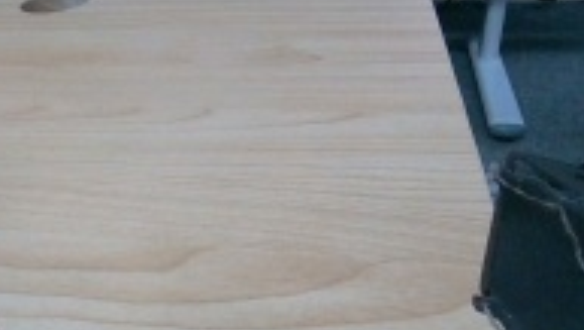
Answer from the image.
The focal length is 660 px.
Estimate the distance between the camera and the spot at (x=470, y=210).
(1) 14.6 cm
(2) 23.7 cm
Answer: 2
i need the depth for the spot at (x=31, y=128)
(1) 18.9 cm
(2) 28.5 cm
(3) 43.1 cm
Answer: 2
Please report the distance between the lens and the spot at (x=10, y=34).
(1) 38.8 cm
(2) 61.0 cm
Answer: 1
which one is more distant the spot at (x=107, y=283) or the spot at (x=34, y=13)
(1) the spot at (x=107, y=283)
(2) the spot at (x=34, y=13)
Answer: 2
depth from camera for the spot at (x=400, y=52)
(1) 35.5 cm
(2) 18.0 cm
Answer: 1
